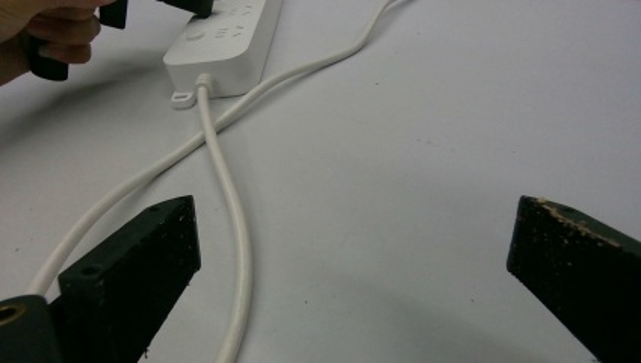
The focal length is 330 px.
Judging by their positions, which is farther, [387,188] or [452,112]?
[452,112]

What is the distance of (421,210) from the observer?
16.4cm

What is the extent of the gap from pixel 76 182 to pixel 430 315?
0.731ft

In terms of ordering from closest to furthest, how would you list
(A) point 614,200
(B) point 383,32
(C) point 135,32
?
(A) point 614,200
(B) point 383,32
(C) point 135,32

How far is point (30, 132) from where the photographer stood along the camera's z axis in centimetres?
25.7

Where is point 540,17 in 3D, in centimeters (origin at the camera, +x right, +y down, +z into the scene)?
(18.8, -13.9, 27.7)

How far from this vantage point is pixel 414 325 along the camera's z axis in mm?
129

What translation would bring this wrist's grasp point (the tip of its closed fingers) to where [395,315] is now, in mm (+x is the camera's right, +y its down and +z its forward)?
(22, 48, 20)

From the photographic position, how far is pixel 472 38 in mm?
268

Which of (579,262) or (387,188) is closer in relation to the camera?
(579,262)

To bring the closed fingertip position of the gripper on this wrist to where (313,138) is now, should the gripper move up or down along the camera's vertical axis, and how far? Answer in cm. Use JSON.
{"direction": "up", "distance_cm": 3.4}

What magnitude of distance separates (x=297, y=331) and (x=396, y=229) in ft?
0.215

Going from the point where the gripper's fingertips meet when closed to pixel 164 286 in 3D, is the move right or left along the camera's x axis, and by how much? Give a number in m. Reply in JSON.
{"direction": "left", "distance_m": 0.044}

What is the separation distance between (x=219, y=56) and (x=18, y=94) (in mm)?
217

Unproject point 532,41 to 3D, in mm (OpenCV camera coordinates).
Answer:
(166, -109, 255)

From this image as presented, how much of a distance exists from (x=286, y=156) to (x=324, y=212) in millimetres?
50

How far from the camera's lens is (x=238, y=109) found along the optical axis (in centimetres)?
23.2

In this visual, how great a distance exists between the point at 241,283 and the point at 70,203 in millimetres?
133

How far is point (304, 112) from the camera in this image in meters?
0.230

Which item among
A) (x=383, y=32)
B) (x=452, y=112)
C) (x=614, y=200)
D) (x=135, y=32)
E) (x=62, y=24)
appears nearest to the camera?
(x=614, y=200)

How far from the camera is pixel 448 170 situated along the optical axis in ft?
0.590

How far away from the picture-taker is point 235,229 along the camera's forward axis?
164 mm

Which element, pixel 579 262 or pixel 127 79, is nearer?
pixel 579 262

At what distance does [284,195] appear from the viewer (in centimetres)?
18.2

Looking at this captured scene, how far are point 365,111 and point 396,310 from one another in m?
0.134

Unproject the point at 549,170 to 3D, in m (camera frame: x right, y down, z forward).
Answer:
(0.121, -0.006, 0.171)

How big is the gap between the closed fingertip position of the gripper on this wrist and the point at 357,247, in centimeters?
5.1
